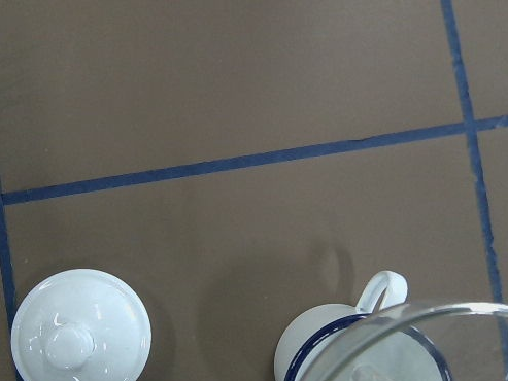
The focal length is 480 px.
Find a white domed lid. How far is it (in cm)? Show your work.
Position in the image: (79, 338)
Endpoints: (11, 338), (150, 338)
Span in the image = 150 - 11 = 139 px
Physical span ≈ 10.5 cm
Distance = focal length * physical span / span in the image = 480 * 10.5 / 139 = 36.3 cm
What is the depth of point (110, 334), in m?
0.359
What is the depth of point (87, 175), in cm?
39.3
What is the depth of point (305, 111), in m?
0.404
